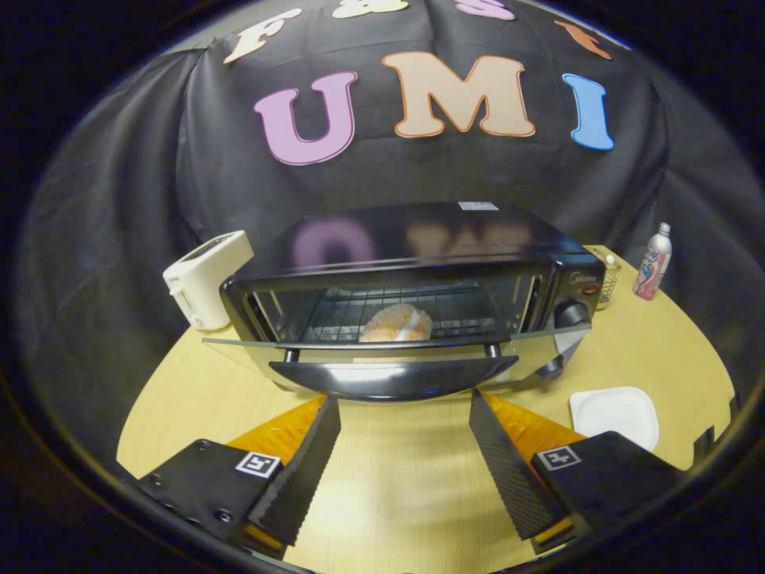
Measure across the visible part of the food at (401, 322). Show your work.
Physical size: about 6.0 cm
Endpoints: (368, 322), (431, 322)
Apparent size = 431 - 368 = 63 px
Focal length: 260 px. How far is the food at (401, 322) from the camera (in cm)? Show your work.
Depth = focal length * physical size / apparent size = 260 * 6.0 / 63 = 24.8 cm
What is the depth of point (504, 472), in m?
0.08
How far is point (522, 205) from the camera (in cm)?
61.0
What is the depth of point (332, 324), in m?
0.35
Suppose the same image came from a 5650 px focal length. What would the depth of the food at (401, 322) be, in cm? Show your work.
Depth = focal length * physical size / apparent size = 5650 * 6.0 / 63 = 538.1 cm
